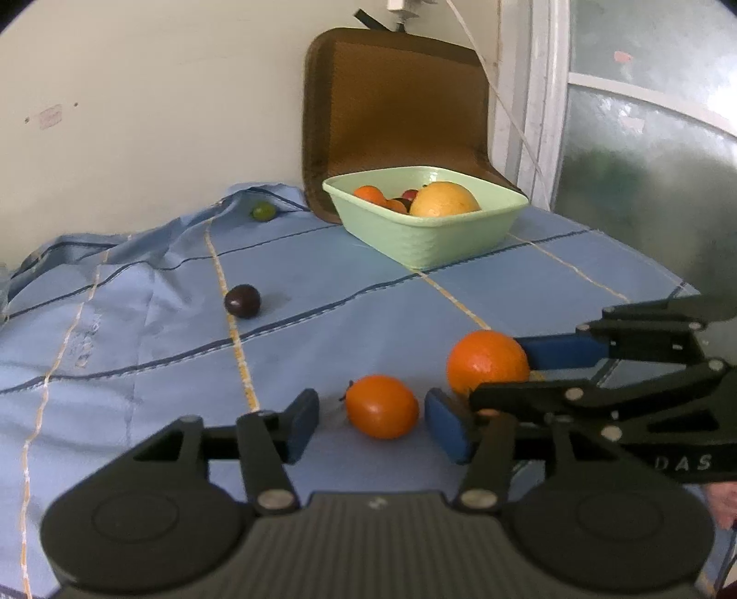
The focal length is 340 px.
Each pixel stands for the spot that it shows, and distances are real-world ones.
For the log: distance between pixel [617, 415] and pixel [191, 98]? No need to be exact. approx 0.50 metres
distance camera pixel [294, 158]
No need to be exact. Roughly 0.44 metres.
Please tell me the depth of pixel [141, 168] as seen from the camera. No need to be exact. Around 0.33 metres.
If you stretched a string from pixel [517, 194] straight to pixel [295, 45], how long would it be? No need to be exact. Estimated: 0.35 metres.
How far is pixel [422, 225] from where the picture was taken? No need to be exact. Roughly 0.25 metres from the viewpoint.
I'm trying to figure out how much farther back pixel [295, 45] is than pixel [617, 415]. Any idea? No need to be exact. Looks like 0.25 metres.
